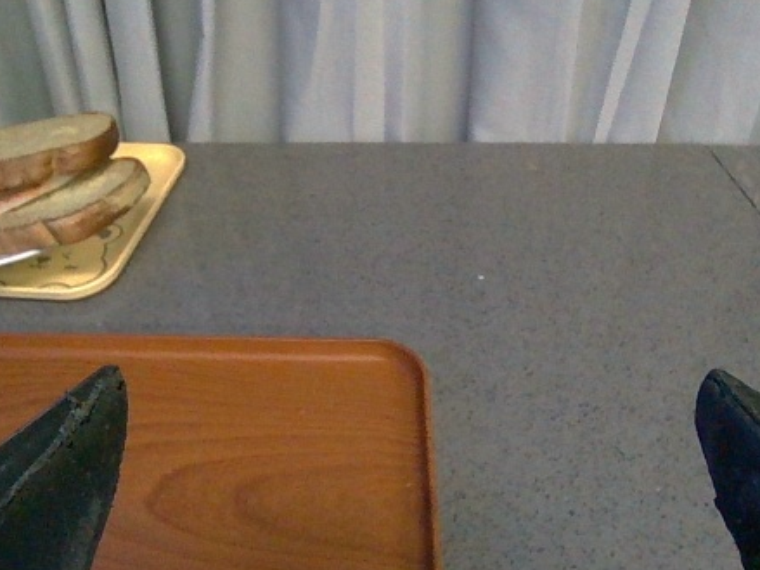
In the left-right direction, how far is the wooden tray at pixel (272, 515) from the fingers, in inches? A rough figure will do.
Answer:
About 2 inches to the left, I think.
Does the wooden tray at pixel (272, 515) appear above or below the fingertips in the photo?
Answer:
In the photo, the wooden tray at pixel (272, 515) is below the fingertips.
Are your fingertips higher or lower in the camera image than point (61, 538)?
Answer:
In the camera image, the fingertips appear higher than point (61, 538).
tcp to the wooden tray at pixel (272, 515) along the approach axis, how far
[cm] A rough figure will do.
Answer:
Approx. 15 centimetres.
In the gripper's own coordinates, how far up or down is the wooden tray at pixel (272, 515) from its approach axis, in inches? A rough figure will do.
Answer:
The gripper should go 9 inches down.
